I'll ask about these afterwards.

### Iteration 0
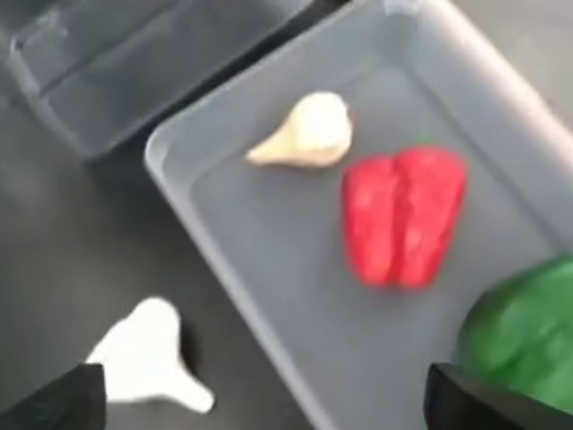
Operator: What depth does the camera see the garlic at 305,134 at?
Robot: approximately 363 mm
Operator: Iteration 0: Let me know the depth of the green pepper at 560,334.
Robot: approximately 278 mm

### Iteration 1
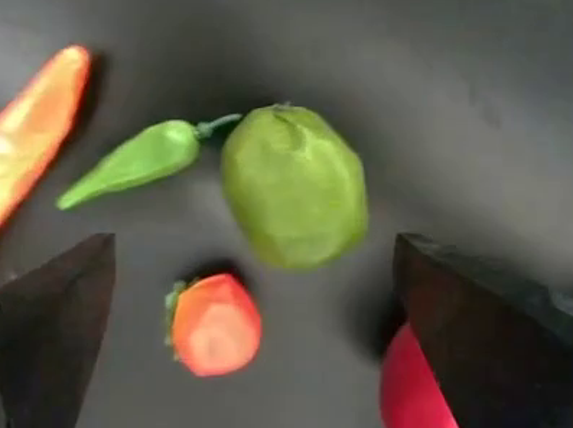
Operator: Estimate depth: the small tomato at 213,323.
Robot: approximately 160 mm
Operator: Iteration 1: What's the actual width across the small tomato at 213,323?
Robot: approximately 32 mm
